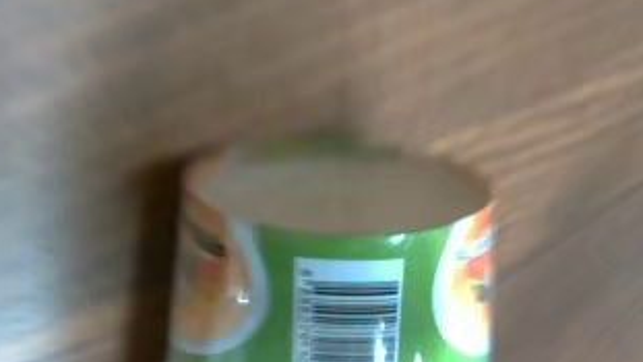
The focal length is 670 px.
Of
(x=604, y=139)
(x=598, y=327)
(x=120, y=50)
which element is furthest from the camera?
(x=598, y=327)

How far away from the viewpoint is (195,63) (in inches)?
6.24

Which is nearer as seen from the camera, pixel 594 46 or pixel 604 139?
pixel 594 46

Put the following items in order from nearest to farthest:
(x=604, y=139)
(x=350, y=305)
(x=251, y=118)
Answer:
(x=350, y=305) → (x=251, y=118) → (x=604, y=139)

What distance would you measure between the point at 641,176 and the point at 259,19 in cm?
22.6

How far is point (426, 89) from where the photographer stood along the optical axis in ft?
0.679

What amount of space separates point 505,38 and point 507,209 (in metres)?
0.071

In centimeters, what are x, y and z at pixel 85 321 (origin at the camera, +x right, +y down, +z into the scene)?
(-6.0, 3.6, 16.9)

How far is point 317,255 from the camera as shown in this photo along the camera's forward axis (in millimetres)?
122

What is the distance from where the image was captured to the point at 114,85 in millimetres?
149

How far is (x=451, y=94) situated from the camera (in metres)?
0.214

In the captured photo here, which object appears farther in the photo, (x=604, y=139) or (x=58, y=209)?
(x=604, y=139)

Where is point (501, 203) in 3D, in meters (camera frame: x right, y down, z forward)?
(0.068, 0.009, 0.255)

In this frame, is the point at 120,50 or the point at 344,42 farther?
the point at 344,42

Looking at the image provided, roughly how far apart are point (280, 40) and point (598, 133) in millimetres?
163

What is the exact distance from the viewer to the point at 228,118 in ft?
0.558

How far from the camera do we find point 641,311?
1.255 feet

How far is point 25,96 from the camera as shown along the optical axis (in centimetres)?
13.9

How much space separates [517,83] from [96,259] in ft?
0.491

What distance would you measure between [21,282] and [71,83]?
48 mm

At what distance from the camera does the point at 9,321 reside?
157mm

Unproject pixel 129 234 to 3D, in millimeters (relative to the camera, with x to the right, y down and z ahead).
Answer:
(-48, 14, 167)

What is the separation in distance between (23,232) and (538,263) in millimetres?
215
